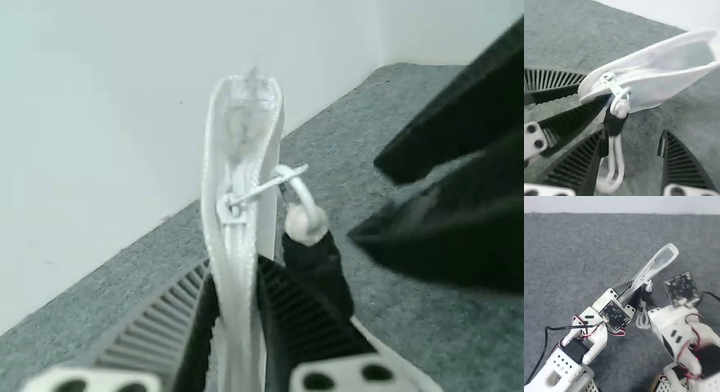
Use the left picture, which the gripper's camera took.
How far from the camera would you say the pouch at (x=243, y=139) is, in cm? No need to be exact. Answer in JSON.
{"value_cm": 14}
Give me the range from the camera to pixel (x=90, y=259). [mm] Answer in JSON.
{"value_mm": 452}
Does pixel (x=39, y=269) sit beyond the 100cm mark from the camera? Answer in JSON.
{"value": false}
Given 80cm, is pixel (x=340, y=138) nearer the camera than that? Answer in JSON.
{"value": true}
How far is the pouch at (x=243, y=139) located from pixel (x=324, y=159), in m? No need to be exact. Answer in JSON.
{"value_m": 0.32}
